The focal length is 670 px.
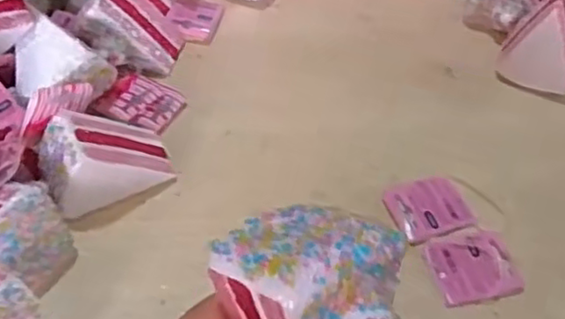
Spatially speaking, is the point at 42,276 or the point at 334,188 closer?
the point at 42,276

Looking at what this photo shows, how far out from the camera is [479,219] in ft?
1.666

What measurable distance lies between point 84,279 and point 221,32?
0.263 m

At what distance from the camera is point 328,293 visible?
242mm

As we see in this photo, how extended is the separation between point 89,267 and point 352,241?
26.4 cm

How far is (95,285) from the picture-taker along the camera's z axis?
17.81 inches

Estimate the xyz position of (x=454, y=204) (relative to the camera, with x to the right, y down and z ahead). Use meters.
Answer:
(0.130, 0.032, 0.511)

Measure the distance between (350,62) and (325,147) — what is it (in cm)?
10.0

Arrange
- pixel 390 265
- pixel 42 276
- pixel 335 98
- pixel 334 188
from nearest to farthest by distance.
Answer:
1. pixel 390 265
2. pixel 42 276
3. pixel 334 188
4. pixel 335 98

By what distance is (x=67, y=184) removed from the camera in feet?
1.469

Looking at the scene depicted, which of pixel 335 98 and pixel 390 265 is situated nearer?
pixel 390 265

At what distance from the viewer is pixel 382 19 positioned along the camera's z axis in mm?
649

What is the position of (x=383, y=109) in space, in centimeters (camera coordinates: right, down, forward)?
(8.8, -4.4, 58.0)

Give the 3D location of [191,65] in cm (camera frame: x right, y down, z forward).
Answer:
(-7.9, -8.3, 58.4)

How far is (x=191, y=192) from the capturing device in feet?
1.679

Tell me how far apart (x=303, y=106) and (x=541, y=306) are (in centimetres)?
23.9

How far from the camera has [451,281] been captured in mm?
474

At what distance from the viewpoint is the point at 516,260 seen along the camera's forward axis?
491 millimetres

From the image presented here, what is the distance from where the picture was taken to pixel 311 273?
9.40 inches

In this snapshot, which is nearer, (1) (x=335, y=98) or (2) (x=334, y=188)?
(2) (x=334, y=188)

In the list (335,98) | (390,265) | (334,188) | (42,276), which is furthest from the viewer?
(335,98)

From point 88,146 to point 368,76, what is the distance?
10.40 inches

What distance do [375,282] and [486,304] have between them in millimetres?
240
